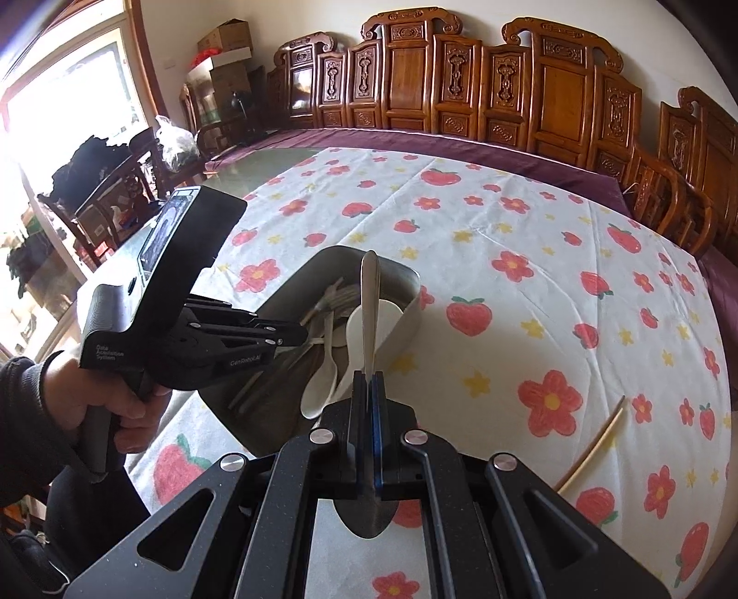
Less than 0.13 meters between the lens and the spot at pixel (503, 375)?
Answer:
no
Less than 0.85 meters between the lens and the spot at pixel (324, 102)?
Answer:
no
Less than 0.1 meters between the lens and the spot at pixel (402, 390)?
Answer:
no
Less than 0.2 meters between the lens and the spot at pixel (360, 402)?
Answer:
yes
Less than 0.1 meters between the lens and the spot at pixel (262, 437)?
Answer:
no
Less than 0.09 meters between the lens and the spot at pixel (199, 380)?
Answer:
no
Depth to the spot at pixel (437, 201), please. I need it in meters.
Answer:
0.442 meters
